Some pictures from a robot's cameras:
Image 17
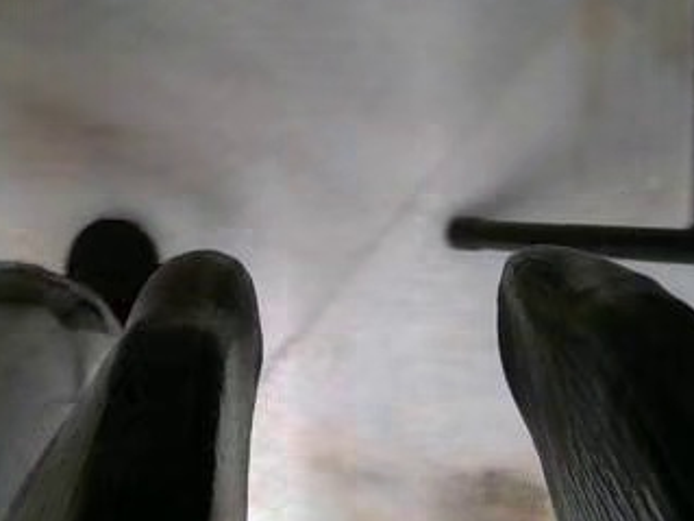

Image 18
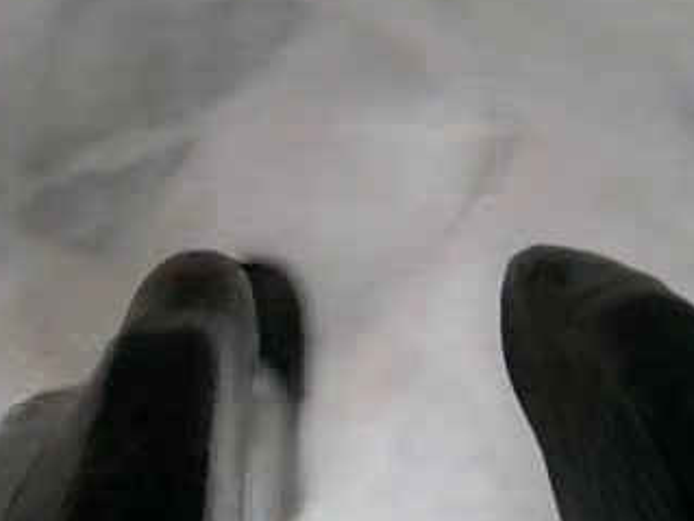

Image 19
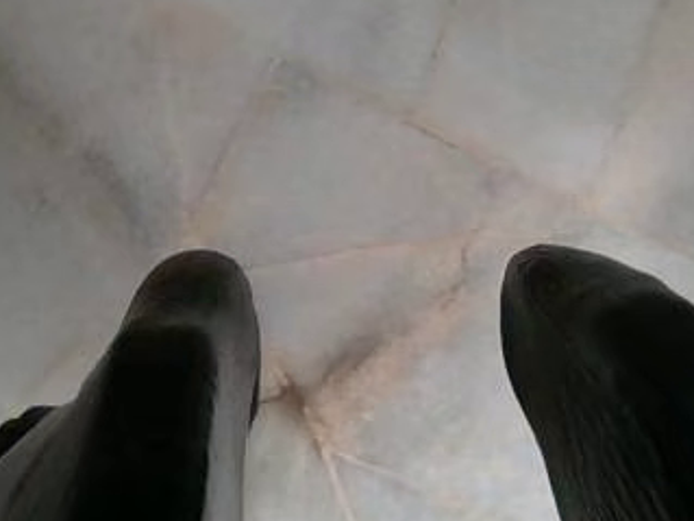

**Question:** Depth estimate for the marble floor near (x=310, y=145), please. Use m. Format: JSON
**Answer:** {"answer_m": 0.627}

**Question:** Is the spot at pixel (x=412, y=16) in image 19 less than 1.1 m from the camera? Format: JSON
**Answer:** {"answer": true}

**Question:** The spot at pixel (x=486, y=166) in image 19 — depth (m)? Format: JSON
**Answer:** {"answer_m": 0.638}

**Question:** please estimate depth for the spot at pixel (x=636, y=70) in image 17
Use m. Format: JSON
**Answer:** {"answer_m": 0.655}

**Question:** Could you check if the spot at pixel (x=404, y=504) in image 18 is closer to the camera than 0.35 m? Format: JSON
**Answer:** {"answer": false}

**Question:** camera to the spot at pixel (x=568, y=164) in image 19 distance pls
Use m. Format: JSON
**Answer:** {"answer_m": 0.644}

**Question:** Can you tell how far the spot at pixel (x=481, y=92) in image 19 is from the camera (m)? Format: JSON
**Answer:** {"answer_m": 0.638}

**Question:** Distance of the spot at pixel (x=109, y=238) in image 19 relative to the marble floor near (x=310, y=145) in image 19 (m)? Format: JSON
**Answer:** {"answer_m": 0.158}

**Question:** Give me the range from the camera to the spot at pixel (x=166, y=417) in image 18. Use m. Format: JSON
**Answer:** {"answer_m": 0.063}

